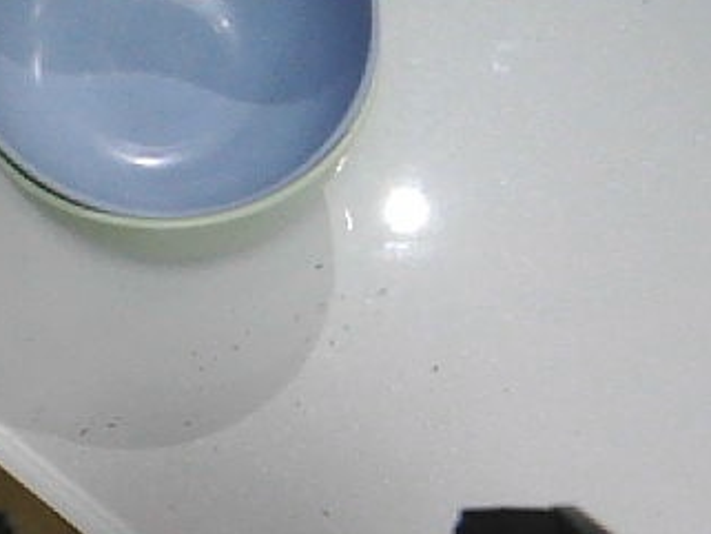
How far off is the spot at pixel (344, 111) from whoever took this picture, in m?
0.338 meters
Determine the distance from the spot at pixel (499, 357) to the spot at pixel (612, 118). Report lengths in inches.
4.3 inches
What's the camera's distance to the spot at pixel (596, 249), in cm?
39.0 centimeters
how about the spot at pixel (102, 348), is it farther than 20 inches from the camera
no
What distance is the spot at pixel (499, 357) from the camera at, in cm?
36.6 centimeters
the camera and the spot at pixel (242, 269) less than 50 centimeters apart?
yes
